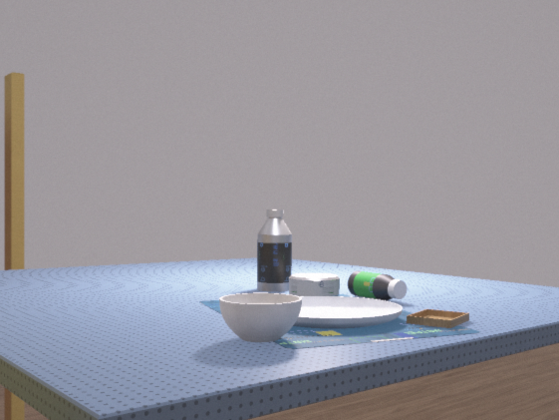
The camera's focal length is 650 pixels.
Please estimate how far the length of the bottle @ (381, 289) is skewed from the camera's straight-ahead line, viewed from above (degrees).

34

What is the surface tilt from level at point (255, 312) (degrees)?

81

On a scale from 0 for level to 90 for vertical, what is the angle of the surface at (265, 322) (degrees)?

66

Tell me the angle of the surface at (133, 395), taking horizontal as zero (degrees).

0

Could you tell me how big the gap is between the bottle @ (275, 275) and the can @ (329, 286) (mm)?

40

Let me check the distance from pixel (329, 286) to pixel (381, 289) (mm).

86

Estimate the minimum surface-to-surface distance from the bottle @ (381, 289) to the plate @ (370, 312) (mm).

79

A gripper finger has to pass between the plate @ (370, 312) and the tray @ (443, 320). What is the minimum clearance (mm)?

8

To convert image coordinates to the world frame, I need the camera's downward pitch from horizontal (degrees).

0

